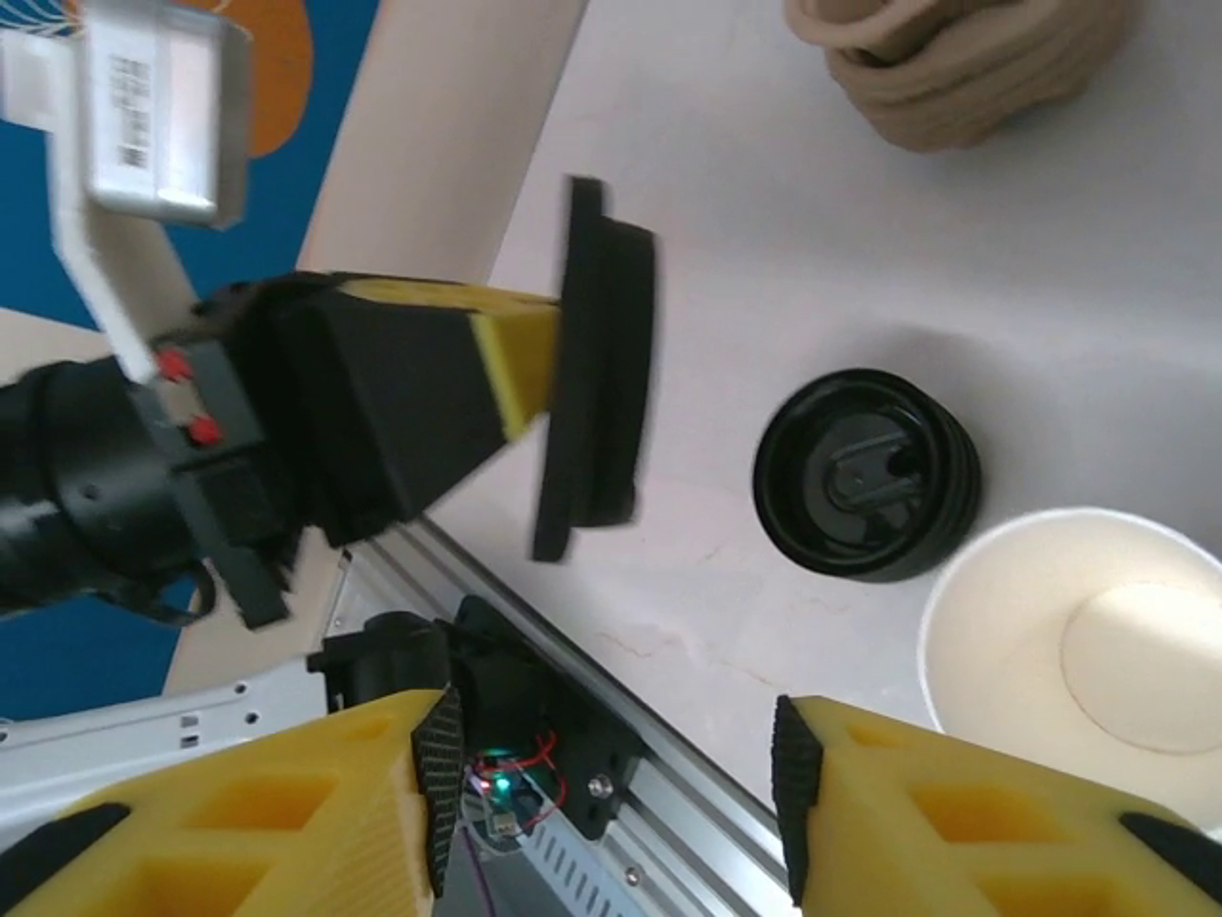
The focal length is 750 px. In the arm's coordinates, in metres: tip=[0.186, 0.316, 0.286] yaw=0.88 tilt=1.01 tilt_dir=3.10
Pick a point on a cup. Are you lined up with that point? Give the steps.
Cup: at (1072, 629)
Where the gripper would land if lowered straight down: (1110, 690)
Offset right in the image ≈ -0.010 m
Offset up in the image ≈ 0.023 m
Image right, in the arm's axes = (cos(yaw), sin(yaw)) = (cos(0.88), sin(0.88)) = (0.637, 0.771)
Image up, in the arm's axes = (-sin(yaw), cos(yaw)) = (-0.771, 0.637)
Move = offset right * image right + offset up * image up = -0.010 * (0.637, 0.771) + 0.023 * (-0.771, 0.637) = (-0.024, 0.007) m
Goal = tip + move = (0.186, 0.316) + (-0.024, 0.007) = (0.162, 0.323) m
Distance to move = sqrt((-0.024)^2 + 0.007^2) = 0.025 m
Lined up (within 0.02 m)? 0.025 >= 0.02, so no
